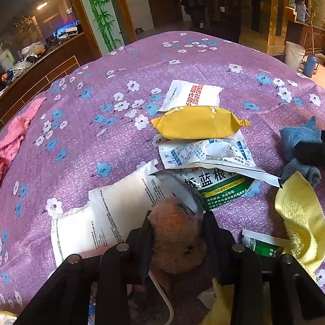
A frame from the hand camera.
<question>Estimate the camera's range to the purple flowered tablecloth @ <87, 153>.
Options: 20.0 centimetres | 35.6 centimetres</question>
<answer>20.0 centimetres</answer>
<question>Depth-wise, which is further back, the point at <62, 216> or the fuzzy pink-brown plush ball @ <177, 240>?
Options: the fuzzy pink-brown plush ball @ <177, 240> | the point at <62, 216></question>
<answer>the point at <62, 216></answer>
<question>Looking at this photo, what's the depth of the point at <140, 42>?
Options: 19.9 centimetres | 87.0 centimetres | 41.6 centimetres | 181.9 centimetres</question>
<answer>41.6 centimetres</answer>
